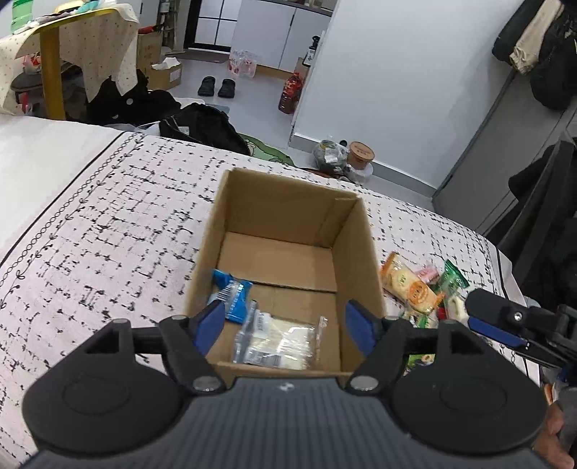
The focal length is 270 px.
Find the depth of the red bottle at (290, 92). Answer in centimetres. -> 150.1 cm
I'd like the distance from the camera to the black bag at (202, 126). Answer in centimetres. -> 95.7 cm
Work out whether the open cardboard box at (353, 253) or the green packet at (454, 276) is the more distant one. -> the green packet
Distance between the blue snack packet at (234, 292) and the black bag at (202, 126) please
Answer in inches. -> 35.7 in
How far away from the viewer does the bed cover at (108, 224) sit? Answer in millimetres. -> 302 mm
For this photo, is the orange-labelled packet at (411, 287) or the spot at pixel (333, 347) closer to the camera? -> the spot at pixel (333, 347)
